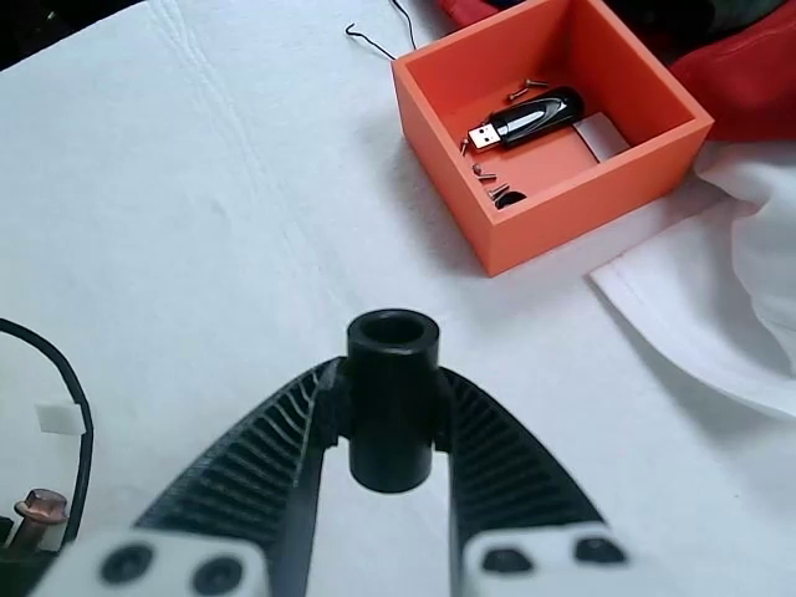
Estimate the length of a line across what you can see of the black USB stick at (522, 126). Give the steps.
Real size ≈ 1.9 cm
Endpoints: (514, 106), (528, 139)
Size in the image = √((528 − 514)² + (139 − 106)²) = 36 px
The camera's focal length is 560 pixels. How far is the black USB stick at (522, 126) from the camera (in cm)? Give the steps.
Depth = focal length × real size / size in the image = 560 × 1.9 / 36 = 29.6 cm
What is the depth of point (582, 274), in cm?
26.1
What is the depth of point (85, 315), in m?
0.29
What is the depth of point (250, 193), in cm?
30.2
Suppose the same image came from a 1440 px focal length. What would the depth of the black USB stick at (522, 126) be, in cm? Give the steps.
Depth = focal length × real size / size in the image = 1440 × 1.9 / 36 = 76.0 cm
